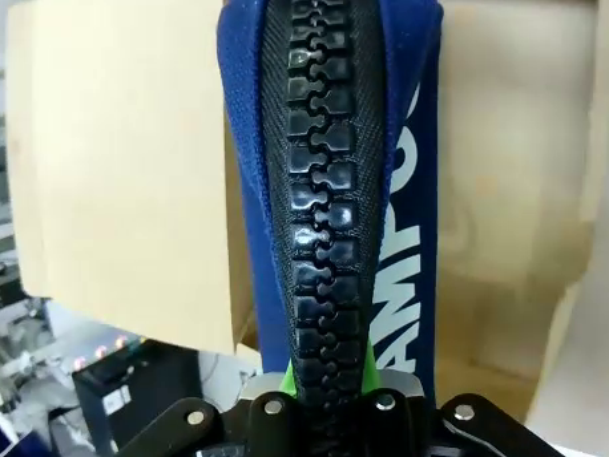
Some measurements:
Q: How far does the camera sit from the spot at pixel (591, 225)? Roughly is fine. Reply in plain English.
A: From the viewpoint of this photo, the spot at pixel (591, 225) is 24 cm away.
Q: How far is it from the pouch at (334, 164) over to the box at (121, 164)? Roughly is fine. Reply in plain English.
A: Taking depth into account, the pouch at (334, 164) and the box at (121, 164) are 23 cm apart.
Q: What distance is the box at (121, 164) from the camera at? Roughly is fine. Reply in plain English.
A: In camera coordinates, the box at (121, 164) has a depth of 29 cm.
Q: How far is the pouch at (334, 164) from where the picture was taken? Roughly is fine. Reply in plain English.
A: The pouch at (334, 164) sits 10 cm from the camera.
Q: i need the depth for the spot at pixel (556, 294)
Roughly is fine. Reply in plain English.
A: Along the camera's viewing axis, the spot at pixel (556, 294) is 26 cm out.
Q: How far from the spot at pixel (232, 251) is the spot at pixel (591, 225)? Roughly is fine. Reply in plain English.
A: distance from the spot at pixel (591, 225) to the spot at pixel (232, 251) is roughly 21 cm
Q: the depth at the spot at pixel (516, 335)? Roughly is fine. Reply in plain English.
A: The camera is separated from the spot at pixel (516, 335) by 28 cm.
Q: From where this photo was taken, how far away is the spot at pixel (339, 29)? Roughly is fine. Reply in plain English.
A: Seen from the camera, the spot at pixel (339, 29) lies at a depth of 9 cm.
